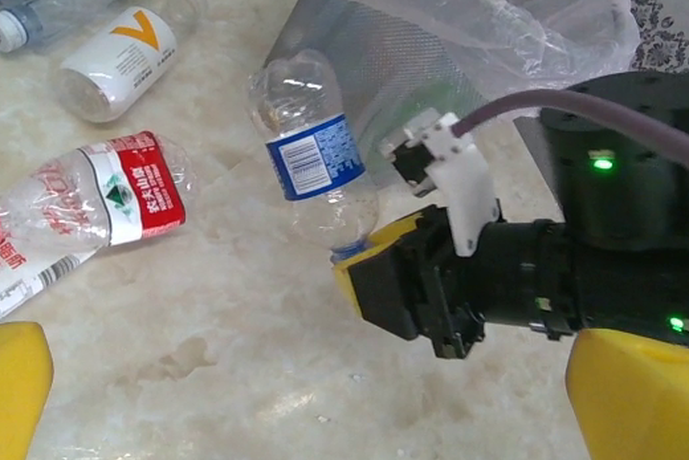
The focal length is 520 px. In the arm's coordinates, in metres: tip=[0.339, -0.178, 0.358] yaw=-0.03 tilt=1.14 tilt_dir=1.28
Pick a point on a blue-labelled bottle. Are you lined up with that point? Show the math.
Blue-labelled bottle: pixel (305, 147)
Where the gripper would land if it went straight down: below the image
Error right in the image ≈ 0.078 m
Error up in the image ≈ 0.169 m
Image right, in the arm's axes = (cos(yaw), sin(yaw)) = (cos(-0.03), sin(-0.03)) = (1.000, -0.030)
Image up, in the arm's axes = (-sin(yaw), cos(yaw)) = (0.030, 1.000)
Move = error right × image right + error up × image up = 0.078 × (1.000, -0.030) + 0.169 × (0.030, 1.000) = (0.083, 0.167) m
Target = tip + move = (0.339, -0.178) + (0.083, 0.167) = (0.422, -0.011) m
Length of the move = √(0.083² + 0.167²) = 0.186 m
Lined up (within 0.02 m)? 0.186 ≥ 0.02, so no
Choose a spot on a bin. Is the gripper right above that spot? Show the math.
Bin: pixel (341, 39)
Where the gripper would land if it went straight down: below the image
Error right in the image ≈ 0.125 m
Error up in the image ≈ 0.319 m
Image right, in the arm's axes = (cos(yaw), sin(yaw)) = (cos(-0.03), sin(-0.03)) = (1.000, -0.030)
Image up, in the arm's axes = (-sin(yaw), cos(yaw)) = (0.030, 1.000)
Move = error right × image right + error up × image up = 0.125 × (1.000, -0.030) + 0.319 × (0.030, 1.000) = (0.135, 0.315) m
Target = tip + move = (0.339, -0.178) + (0.135, 0.315) = (0.474, 0.137) m
Length of the move = √(0.135² + 0.315²) = 0.343 m
Lined up (within 0.02 m)? 0.343 ≥ 0.02, so no
